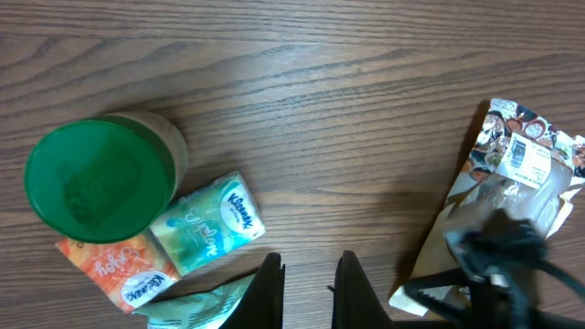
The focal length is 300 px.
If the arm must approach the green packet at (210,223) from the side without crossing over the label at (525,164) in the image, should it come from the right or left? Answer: left
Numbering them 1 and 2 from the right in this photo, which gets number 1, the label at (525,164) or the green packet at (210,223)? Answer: the label
